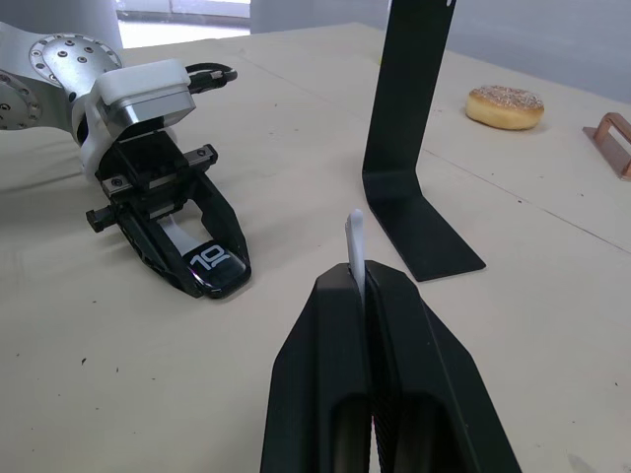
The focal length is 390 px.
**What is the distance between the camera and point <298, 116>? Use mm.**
466 millimeters.

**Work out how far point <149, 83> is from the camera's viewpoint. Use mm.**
199 millimeters.

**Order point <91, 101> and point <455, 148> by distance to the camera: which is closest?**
Point <91, 101>.

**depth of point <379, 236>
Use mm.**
292 millimeters.

